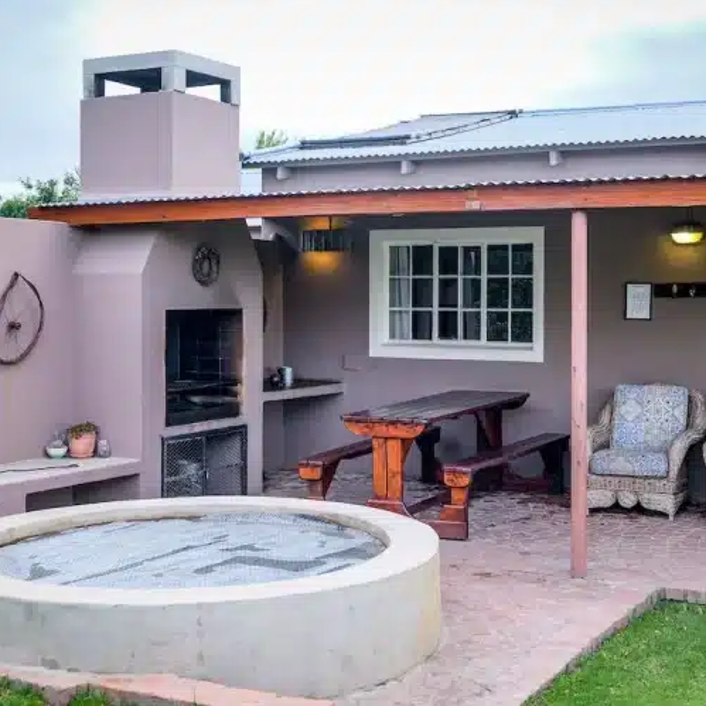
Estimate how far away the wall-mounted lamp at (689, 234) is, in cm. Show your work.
Endpoints: (669, 232), (705, 232)
True size ≈ 28.0 cm
Apparent size = 705 - 669 = 36 px
Focal length ≈ 1170 px
Distance from the camera = focal length · true size / apparent size = 1170 · 28.0 / 36 = 910.0 cm
